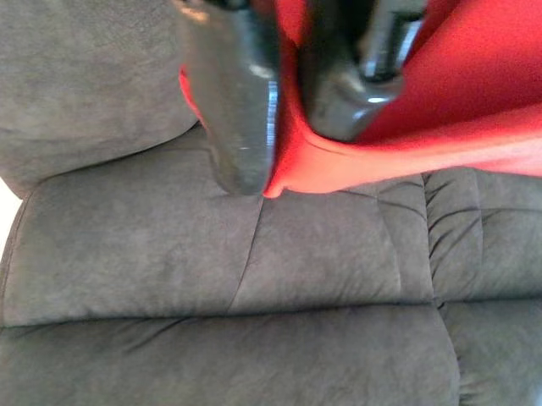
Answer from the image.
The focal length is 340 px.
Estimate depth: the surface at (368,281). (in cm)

58 cm, roughly.

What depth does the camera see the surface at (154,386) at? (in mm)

372 mm.

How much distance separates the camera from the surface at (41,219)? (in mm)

407 mm or so.

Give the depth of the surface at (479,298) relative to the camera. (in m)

Roughly 0.70 m.

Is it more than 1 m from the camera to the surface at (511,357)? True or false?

False.

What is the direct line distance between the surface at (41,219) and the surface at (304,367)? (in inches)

roughly 15 in

